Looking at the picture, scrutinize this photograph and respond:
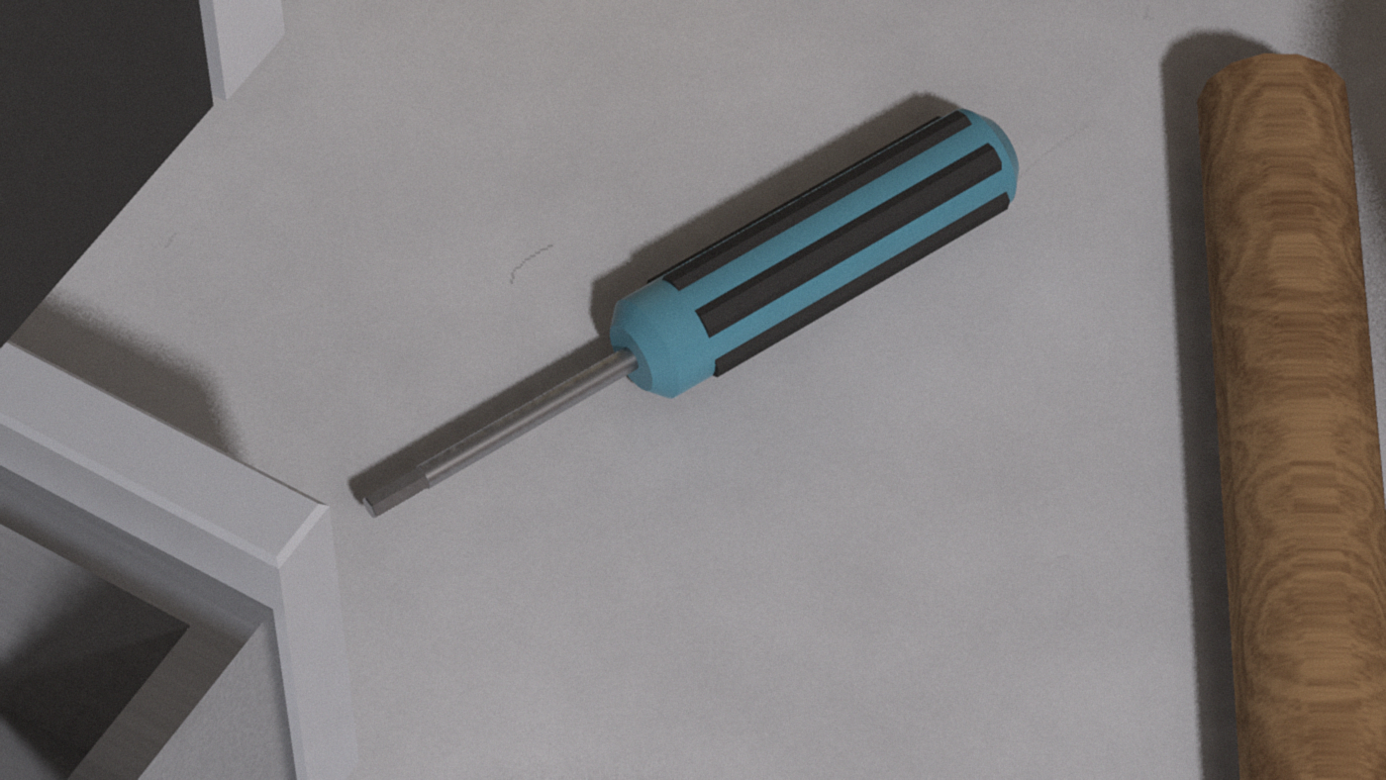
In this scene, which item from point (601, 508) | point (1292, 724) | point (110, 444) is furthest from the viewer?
point (601, 508)

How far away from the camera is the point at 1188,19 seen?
2.381ft

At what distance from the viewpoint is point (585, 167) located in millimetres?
706

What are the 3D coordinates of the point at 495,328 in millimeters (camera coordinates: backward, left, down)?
(-686, 32, -10)

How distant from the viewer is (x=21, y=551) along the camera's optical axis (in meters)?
0.586

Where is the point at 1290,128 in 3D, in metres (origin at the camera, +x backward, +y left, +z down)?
(-0.679, -0.096, -0.042)

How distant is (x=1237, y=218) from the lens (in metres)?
0.672

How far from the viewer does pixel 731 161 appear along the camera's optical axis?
0.707 metres

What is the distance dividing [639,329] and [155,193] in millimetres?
92

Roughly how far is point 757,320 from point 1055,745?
3.33 inches

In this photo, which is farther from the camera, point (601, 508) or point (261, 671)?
point (601, 508)

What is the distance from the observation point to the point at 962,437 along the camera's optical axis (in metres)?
0.674

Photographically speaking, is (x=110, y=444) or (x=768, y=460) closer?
(x=110, y=444)

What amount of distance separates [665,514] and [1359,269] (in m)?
0.117

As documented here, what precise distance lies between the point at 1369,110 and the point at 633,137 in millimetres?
125

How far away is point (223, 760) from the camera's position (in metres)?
0.583

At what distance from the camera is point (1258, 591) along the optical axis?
631 millimetres
